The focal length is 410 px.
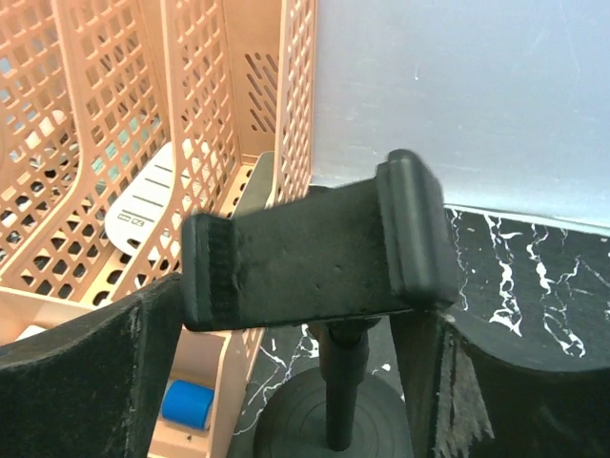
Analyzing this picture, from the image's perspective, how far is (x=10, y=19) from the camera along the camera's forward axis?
0.340 metres

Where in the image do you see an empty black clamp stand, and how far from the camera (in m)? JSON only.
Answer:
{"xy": [321, 243], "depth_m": 0.114}

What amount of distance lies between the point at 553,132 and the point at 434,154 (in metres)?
0.110

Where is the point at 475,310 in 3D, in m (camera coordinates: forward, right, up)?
(0.354, 0.147, -0.070)

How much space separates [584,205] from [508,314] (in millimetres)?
174

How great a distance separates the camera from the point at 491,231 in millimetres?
420

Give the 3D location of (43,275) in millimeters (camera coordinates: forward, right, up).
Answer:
(308, -196, -35)

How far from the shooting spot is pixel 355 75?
15.38 inches

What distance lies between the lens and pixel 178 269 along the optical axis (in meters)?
0.360

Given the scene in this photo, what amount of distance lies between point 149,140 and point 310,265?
1.182 ft

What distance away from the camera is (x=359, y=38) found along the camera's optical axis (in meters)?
0.368

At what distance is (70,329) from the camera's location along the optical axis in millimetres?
92

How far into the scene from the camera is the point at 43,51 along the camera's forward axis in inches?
14.71

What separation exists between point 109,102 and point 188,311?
0.299 metres

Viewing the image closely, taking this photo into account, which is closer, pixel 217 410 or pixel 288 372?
pixel 217 410

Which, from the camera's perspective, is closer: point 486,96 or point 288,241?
point 288,241

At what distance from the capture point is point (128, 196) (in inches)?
15.32
